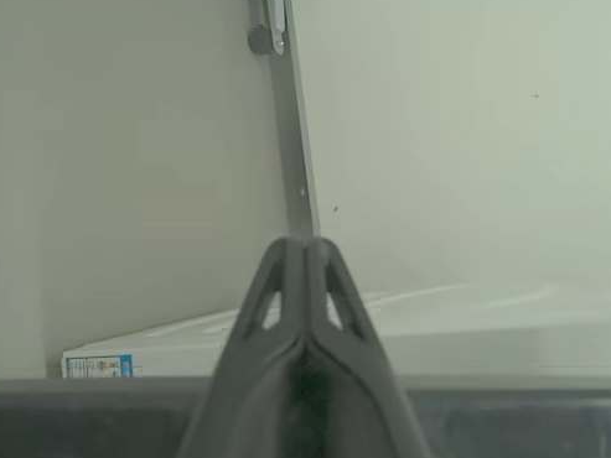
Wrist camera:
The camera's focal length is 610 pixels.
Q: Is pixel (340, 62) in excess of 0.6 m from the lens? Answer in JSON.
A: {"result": true}
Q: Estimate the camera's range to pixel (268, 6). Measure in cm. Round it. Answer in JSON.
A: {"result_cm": 121}
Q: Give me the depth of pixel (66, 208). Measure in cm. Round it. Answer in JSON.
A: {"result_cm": 79}
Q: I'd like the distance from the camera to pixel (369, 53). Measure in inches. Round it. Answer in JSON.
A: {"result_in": 43}
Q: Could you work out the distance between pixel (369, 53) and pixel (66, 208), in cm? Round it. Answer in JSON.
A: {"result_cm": 61}
